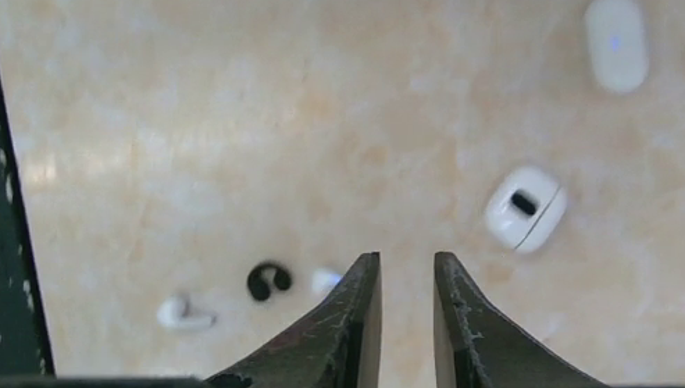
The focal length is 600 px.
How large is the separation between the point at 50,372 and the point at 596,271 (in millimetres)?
348

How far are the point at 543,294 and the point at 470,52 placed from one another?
0.169 meters

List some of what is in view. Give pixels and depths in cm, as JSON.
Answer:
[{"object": "closed white case", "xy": [617, 43], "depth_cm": 36.8}]

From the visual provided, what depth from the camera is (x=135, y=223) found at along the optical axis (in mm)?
382

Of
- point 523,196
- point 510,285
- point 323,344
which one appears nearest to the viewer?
point 323,344

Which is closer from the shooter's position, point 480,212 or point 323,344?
point 323,344

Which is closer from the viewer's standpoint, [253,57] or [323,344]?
[323,344]

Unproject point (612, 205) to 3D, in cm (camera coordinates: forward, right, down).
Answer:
(39.2, 18.5, 0.8)

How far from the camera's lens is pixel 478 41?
0.387 m

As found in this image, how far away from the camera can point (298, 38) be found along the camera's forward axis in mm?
383

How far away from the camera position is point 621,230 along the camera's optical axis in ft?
1.288

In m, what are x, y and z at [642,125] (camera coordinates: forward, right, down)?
(0.392, 0.208, -0.047)

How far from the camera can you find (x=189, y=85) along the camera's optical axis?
381mm

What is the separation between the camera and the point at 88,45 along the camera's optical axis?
378mm

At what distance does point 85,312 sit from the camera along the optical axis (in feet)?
1.252

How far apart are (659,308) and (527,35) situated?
21.0 centimetres

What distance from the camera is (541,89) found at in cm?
38.9

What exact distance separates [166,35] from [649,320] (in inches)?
14.55
